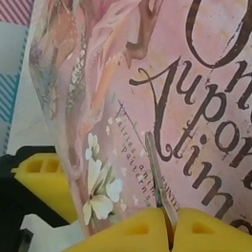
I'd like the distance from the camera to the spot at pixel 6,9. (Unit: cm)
60.3
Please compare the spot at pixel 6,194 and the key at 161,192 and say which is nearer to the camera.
key at 161,192
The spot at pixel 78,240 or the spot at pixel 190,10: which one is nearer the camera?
spot at pixel 190,10
